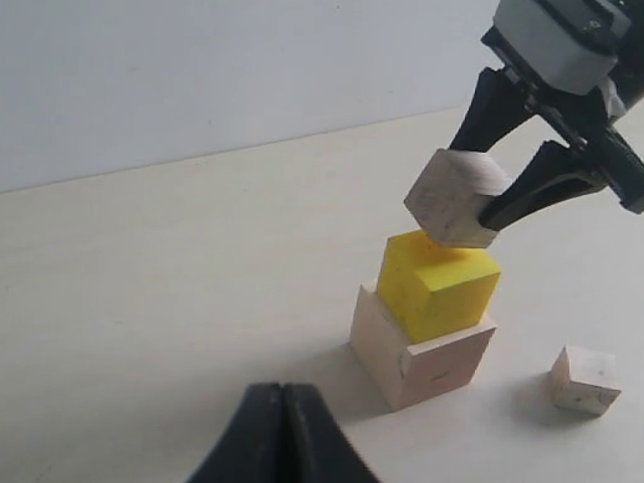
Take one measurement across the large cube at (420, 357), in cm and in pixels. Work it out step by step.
Actual size ≈ 10.7 cm
Endpoints: (350, 338), (473, 372)
Apparent size = √((473 - 350)² + (372 - 338)²) = 128 px
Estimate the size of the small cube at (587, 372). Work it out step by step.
Actual size ≈ 5.0 cm
Endpoints: (580, 410), (591, 352)
Apparent size = √((591 - 580)² + (410 - 352)²) = 59 px
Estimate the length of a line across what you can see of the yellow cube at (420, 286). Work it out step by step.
Actual size ≈ 8.3 cm
Endpoints: (379, 274), (486, 307)
Apparent size = √((486 - 379)² + (307 - 274)²) = 112 px
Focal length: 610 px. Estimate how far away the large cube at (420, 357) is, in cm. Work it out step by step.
Depth = focal length × actual size / apparent size = 610 × 10.7 / 128 = 51.0 cm
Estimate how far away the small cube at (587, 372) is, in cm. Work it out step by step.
Depth = focal length × actual size / apparent size = 610 × 5.0 / 59 = 51.7 cm
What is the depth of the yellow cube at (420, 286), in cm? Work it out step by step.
Depth = focal length × actual size / apparent size = 610 × 8.3 / 112 = 45.2 cm
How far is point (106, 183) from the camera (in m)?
0.706
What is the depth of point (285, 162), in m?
0.751
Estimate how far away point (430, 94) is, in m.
0.834
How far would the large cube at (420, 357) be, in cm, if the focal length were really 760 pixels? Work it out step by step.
Depth = focal length × actual size / apparent size = 760 × 10.7 / 128 = 63.5 cm
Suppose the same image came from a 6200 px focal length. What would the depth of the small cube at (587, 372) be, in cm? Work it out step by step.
Depth = focal length × actual size / apparent size = 6200 × 5.0 / 59 = 525.4 cm
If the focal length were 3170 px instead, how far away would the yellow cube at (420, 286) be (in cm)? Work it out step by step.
Depth = focal length × actual size / apparent size = 3170 × 8.3 / 112 = 234.9 cm
